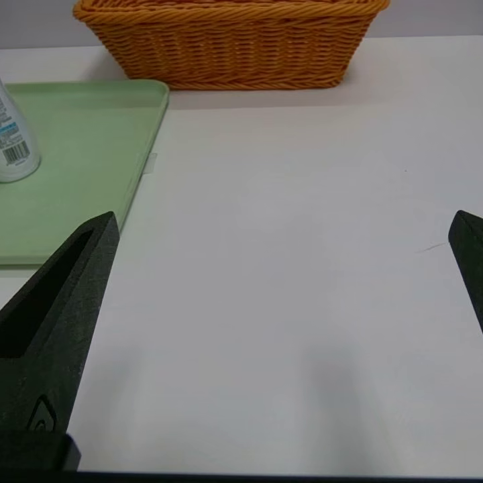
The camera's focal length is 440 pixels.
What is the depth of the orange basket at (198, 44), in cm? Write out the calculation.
Real span ≈ 24.2 cm
Edges: (104, 44), (357, 44)
Span in pixels = 357 − 104 = 253 px
Distance = focal length × real span ÷ span in pixels = 440 × 24.2 ÷ 253 = 42.1 cm
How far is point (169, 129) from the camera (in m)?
0.40
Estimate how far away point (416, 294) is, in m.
0.24
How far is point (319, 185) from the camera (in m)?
0.32
